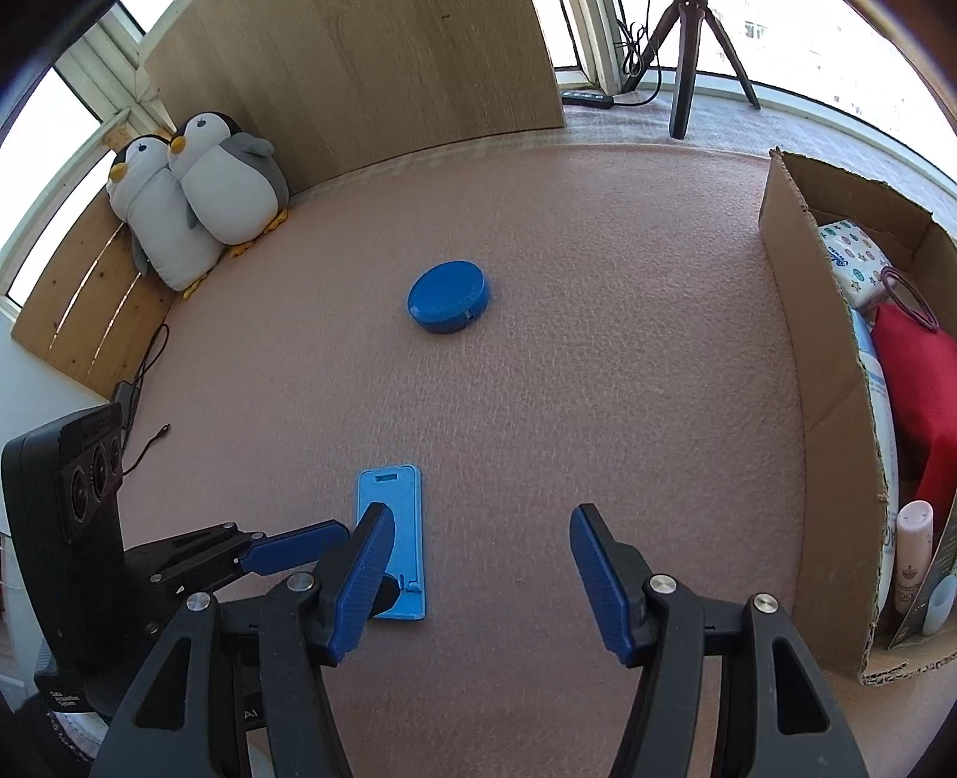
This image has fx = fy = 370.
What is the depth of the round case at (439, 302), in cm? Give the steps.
Actual span: about 4.9 cm
Opposite edges: (414, 320), (483, 274)
Apparent span = sqrt((483 - 414)^2 + (320 - 274)^2) = 83 px
Distance = focal length * actual span / apparent span = 370 * 4.9 / 83 = 21.8 cm
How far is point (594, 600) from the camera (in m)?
0.085
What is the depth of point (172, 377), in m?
0.341
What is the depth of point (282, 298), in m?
0.297
